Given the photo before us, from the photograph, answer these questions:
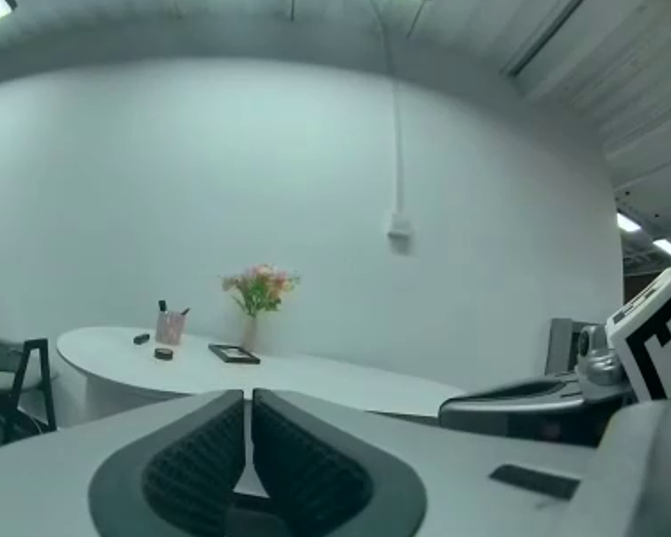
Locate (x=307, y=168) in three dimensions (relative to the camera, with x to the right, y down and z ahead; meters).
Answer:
(-0.116, -0.464, 1.201)

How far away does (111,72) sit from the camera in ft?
3.388

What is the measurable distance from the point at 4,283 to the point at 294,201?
169.0 centimetres

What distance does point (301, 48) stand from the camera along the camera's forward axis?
51.48 inches

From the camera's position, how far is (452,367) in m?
1.266

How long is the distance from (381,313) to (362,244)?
1.022 ft

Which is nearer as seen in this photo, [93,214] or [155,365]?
[155,365]

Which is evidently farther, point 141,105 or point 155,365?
point 141,105

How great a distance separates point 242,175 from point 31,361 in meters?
1.302

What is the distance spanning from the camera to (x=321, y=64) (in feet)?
4.308

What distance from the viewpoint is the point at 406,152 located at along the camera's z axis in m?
1.337

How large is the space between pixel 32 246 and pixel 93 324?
2.008 feet

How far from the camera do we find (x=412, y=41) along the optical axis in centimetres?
149.7

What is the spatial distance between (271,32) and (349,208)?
1.227m

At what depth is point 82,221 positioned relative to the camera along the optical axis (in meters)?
0.919

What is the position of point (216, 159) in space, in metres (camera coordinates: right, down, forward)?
(-0.533, -0.520, 1.109)

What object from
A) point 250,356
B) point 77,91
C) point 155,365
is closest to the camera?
point 155,365

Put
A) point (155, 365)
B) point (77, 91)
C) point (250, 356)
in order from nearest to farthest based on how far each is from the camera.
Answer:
point (155, 365)
point (250, 356)
point (77, 91)

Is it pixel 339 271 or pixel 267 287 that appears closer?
pixel 267 287

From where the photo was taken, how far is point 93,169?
3.139 ft

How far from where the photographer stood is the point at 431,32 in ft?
4.863

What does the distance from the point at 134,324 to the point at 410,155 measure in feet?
5.066

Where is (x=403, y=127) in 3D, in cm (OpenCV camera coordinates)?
(38.3, -72.4, 135.7)
